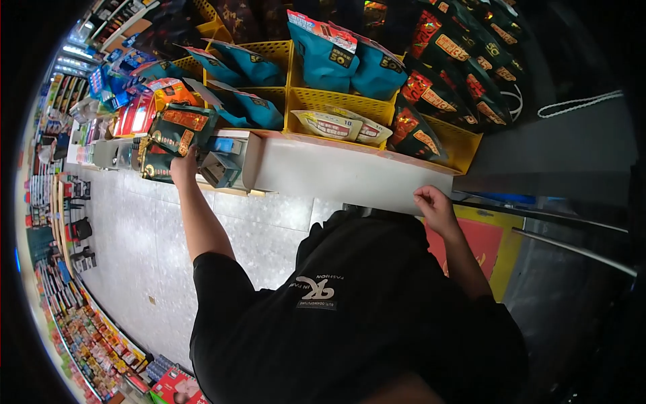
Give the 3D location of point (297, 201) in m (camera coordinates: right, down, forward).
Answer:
(-0.225, -0.068, 1.405)

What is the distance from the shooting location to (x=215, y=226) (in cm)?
37.5

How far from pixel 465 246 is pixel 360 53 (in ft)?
1.442

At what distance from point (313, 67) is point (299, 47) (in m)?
0.060

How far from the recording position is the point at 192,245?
33.3 cm

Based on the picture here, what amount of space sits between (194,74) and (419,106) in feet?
2.135

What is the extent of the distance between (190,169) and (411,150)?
53.3 cm

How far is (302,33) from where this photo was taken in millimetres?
271

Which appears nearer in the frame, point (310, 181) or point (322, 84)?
point (322, 84)

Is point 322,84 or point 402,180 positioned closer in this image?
point 322,84

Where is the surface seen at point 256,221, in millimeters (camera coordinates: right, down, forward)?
(-543, 72, 1434)

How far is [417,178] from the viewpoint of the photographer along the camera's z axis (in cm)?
56.9

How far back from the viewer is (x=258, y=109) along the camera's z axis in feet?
1.354

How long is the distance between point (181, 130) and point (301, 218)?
1059 mm

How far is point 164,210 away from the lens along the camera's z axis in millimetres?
1439

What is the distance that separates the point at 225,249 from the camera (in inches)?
14.48

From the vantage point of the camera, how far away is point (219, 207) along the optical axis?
1.459 meters

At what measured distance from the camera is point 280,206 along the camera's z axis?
1429 millimetres

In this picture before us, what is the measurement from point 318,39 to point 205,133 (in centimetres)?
37.9

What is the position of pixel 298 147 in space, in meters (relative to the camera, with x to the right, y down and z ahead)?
(-0.095, -0.187, 0.580)
